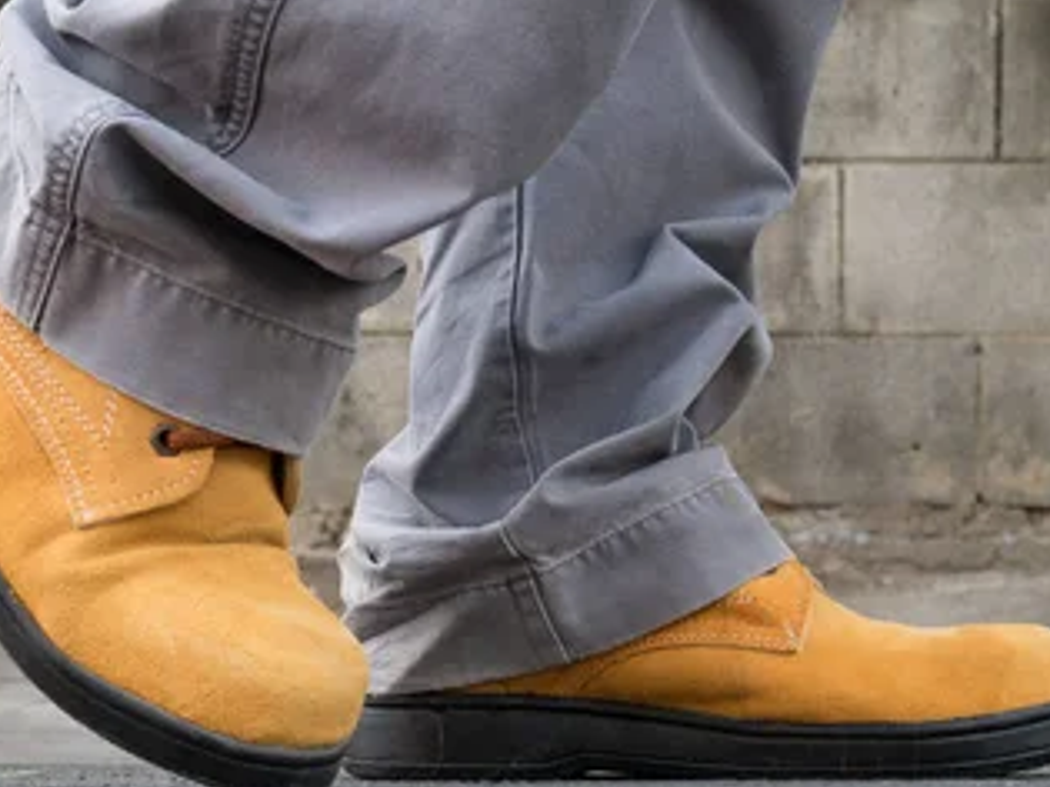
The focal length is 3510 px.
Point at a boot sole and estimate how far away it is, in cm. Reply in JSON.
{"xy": [698, 741], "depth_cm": 139.9}
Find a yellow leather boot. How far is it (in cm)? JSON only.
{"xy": [755, 698], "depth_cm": 139.7}
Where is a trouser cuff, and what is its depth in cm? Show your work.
Pixel: (575, 595)
Opposite edges: (375, 668), (771, 528)
Apparent span = sqrt((771 - 375)^2 + (668 - 528)^2) = 420 px
True span ≈ 16.6 cm
Distance from the camera = focal length * true span / apparent span = 3510 * 16.6 / 420 = 138.7 cm
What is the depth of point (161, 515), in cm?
125.0
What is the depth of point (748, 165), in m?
1.446
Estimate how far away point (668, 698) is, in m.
1.394
